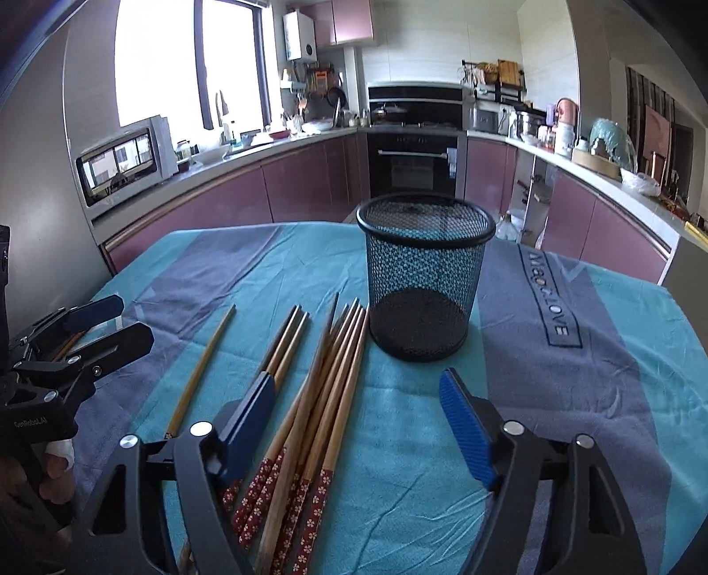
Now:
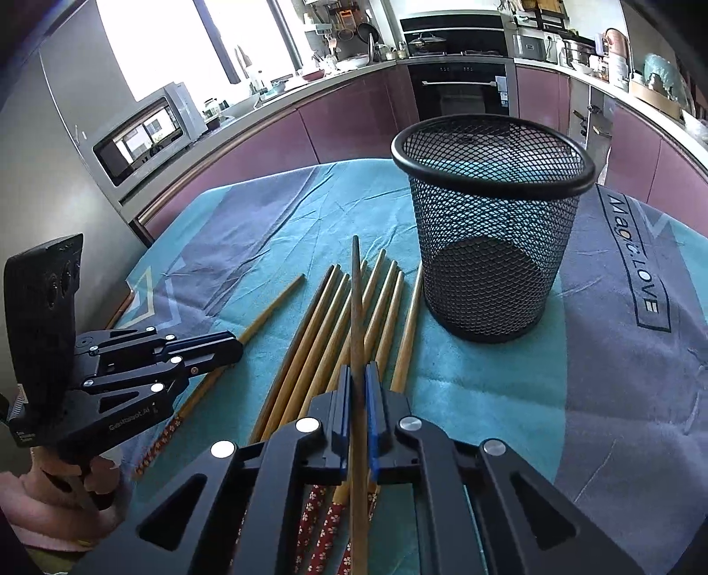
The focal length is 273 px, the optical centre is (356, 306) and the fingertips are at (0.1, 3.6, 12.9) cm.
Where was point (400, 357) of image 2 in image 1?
[351, 372]
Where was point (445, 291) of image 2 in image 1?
[386, 324]
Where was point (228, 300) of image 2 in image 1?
[201, 328]
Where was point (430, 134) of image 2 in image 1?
[385, 205]
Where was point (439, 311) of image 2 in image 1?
[382, 339]
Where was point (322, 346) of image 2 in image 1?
[288, 365]
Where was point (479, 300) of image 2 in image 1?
[412, 329]
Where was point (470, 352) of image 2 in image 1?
[407, 367]
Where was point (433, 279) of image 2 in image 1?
[378, 315]
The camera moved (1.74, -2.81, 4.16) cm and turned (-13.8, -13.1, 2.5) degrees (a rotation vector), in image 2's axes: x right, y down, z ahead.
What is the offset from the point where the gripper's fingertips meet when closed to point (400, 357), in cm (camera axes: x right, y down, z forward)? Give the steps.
In image 1: (351, 372)
Lens distortion: small
With the camera's turn undone = (351, 372) rotated by (13.8, 13.1, -2.5) degrees = (415, 304)
Parallax in y = 304 - 357 = -53 px
Pixels from centre = 304 - 306 = -2 px
Depth = (focal length × move down - pixels from centre × move ahead) / parallax = (273 × (-2.81) - (-2) × 4.16) / (-53) = (-767.13 - (-8.32)) / (-53) = -758.81 / (-53) = 14.3 cm
Right of the camera ≈ 2.4 cm
Down from the camera ≈ 2.8 cm
From the fingertips = (right, down, depth) - fingertips = (2.4, 2.8, 14.3) - (0.1, 3.6, 12.9) = (2.3, -0.8, 1.4) cm
Is that point where the fingertips would close? no
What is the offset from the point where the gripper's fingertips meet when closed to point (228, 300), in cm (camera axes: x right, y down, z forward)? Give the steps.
In image 1: (201, 328)
Lens distortion: too large to triangulate
Estimated depth ≈ 21.6 cm
Right of the camera ≈ -11.0 cm
Down from the camera ≈ -0.4 cm
From the fingertips = (right, down, depth) - fingertips = (-11.0, -0.4, 21.6) - (0.1, 3.6, 12.9) = (-11.1, -4.0, 8.7) cm
Is that point where the fingertips would close? no
